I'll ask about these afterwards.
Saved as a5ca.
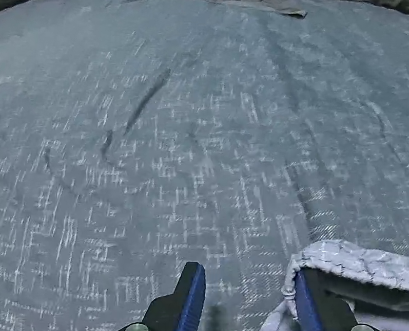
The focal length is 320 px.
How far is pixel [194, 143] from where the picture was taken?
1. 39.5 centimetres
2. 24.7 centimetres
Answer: 2.
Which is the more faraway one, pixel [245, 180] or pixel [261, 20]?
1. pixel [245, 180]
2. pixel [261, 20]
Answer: 2.
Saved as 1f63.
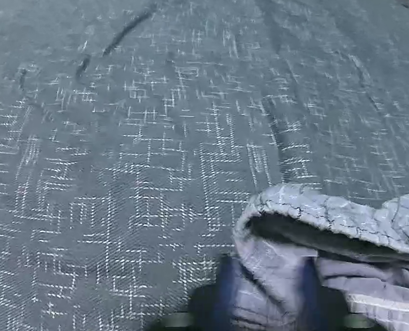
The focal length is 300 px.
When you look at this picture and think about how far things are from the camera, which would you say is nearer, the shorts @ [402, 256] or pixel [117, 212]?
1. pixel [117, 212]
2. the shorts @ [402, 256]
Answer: 2.
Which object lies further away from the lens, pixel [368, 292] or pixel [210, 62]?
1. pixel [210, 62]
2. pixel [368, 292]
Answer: 1.
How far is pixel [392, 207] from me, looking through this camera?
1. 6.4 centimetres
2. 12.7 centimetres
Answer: 2.
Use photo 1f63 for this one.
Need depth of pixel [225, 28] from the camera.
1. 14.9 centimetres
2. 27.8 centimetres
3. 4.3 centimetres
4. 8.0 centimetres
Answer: 2.
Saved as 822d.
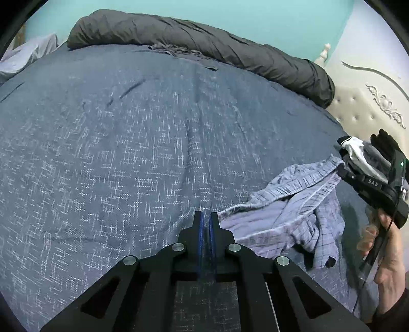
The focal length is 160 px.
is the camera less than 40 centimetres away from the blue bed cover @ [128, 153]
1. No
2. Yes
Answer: 2.
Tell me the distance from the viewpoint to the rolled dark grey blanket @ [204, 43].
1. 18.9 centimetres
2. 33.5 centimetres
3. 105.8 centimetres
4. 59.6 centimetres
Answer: 4.
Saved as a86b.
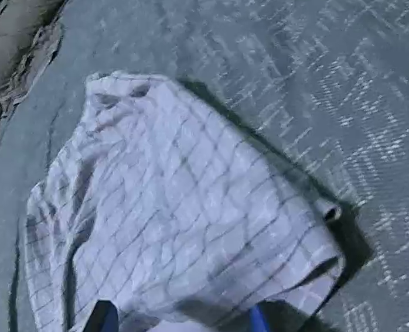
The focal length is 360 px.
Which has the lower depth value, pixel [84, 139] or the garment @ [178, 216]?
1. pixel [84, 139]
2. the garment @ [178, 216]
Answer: 2.
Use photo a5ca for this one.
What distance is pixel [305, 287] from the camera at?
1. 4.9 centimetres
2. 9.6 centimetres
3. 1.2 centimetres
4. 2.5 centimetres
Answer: 2.
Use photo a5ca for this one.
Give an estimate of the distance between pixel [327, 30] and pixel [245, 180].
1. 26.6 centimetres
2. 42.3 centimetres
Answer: 2.
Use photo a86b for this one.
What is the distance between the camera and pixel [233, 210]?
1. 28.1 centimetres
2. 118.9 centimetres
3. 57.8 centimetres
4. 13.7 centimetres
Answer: 4.
